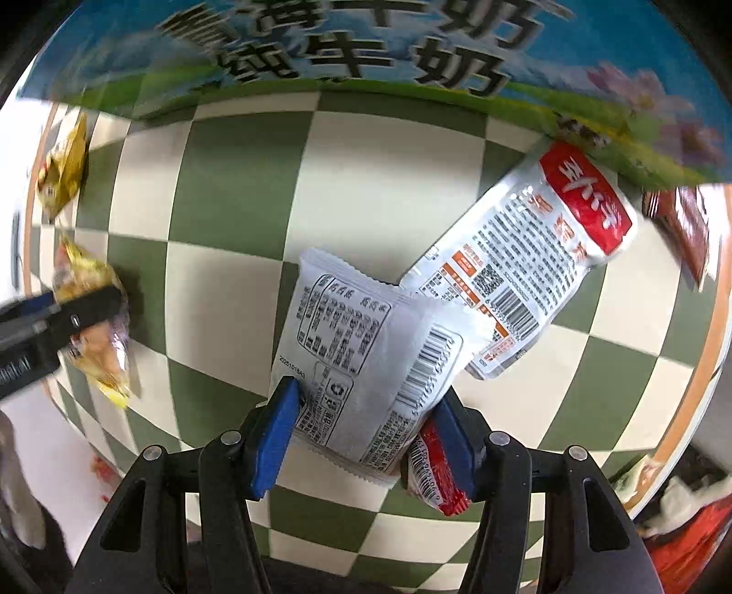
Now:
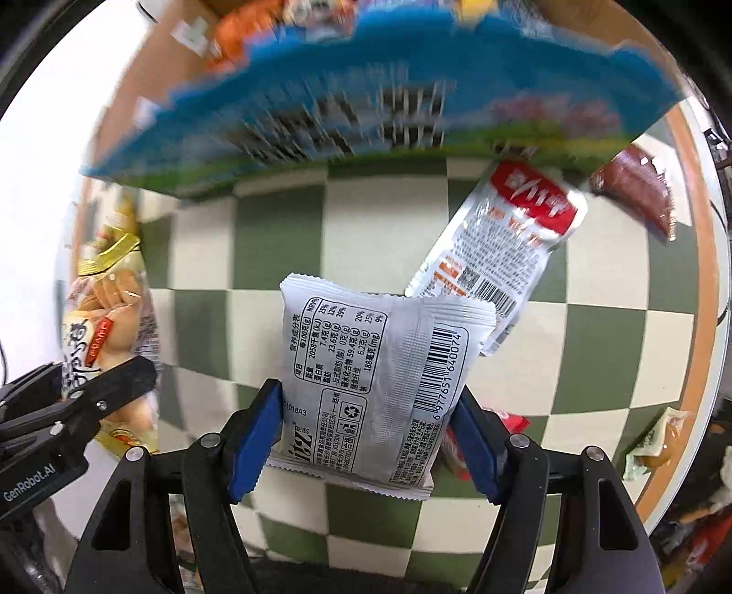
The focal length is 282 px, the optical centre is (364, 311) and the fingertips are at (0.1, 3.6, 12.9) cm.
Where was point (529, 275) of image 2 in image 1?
[562, 294]
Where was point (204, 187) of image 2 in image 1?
[158, 105]
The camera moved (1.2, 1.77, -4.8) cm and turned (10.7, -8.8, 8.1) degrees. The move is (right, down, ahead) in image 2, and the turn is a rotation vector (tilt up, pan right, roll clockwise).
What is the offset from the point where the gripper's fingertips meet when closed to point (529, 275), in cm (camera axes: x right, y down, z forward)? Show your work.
In image 1: (562, 294)
Lens distortion: too large to triangulate
Depth by eye ≈ 14.2 cm
Right of the camera ≈ 9.5 cm
Down from the camera ≈ -2.1 cm
Offset = (right, down, depth) - fingertips = (9.5, -2.1, 14.2) - (0.1, 3.6, 12.9) = (9.4, -5.7, 1.3) cm
Between the fingers? no
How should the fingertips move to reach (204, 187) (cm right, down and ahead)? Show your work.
In image 1: (158, 105)
Lens distortion: too large to triangulate
Depth by eye ≈ 18.5 cm
Right of the camera ≈ -12.9 cm
Down from the camera ≈ -10.0 cm
Offset = (right, down, depth) - fingertips = (-12.9, -10.0, 18.5) - (0.1, 3.6, 12.9) = (-13.0, -13.6, 5.6) cm
Between the fingers? no
